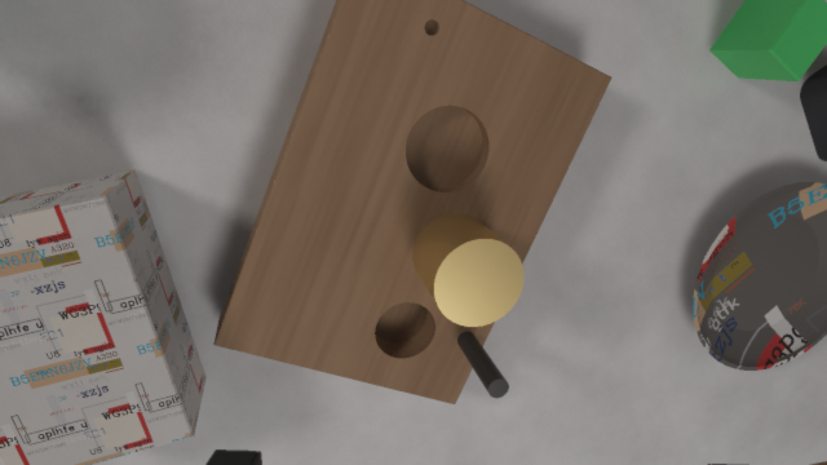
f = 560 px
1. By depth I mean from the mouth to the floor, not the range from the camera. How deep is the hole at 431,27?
0.4 centimeters
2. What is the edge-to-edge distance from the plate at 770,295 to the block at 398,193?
12.2 centimeters
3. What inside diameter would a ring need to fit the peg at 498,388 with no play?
1.0 centimeters
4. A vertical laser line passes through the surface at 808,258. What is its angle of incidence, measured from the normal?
0°
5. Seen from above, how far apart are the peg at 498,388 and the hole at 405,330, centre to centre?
3.5 centimeters
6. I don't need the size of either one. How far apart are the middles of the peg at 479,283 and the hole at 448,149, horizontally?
5.4 centimeters
